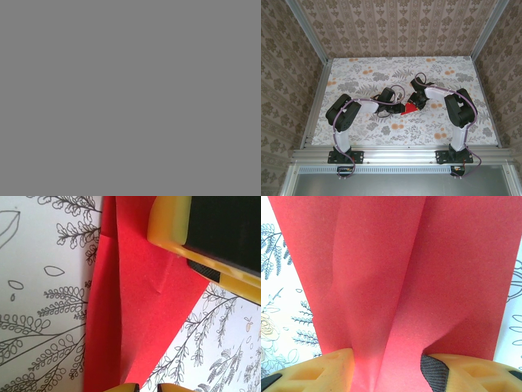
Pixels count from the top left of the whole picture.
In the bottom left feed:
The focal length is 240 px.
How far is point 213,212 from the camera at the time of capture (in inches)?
2.54

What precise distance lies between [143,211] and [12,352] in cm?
7.4

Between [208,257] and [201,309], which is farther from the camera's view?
[201,309]

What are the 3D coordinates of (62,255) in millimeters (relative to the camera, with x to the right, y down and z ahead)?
(-24, -13, 85)

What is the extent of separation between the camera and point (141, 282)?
0.105m

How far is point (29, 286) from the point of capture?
0.077 meters

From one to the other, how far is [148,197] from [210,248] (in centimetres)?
5.2

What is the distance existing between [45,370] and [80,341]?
0.052 ft

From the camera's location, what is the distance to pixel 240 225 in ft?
0.196

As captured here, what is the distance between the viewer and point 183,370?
5.45 inches

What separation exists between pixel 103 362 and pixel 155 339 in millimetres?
32

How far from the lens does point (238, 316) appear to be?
0.622 ft

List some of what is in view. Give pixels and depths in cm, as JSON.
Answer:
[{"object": "paper", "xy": [136, 300], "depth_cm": 10.4}]

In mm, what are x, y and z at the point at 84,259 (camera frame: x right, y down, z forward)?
(-17, -13, 91)

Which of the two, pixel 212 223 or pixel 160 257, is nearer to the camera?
pixel 212 223

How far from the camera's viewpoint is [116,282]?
0.098 meters

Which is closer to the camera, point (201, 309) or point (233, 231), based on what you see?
point (233, 231)

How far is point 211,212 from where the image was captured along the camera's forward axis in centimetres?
6.5
